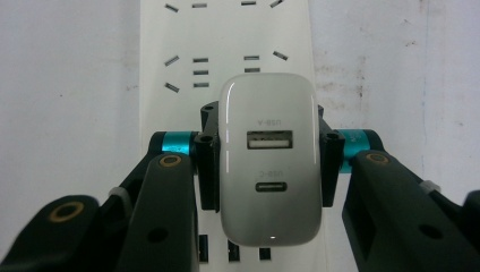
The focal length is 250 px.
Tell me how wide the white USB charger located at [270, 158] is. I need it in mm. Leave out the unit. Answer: 34
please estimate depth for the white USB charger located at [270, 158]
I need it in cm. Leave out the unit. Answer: 8.3
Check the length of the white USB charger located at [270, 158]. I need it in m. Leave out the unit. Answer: 0.060
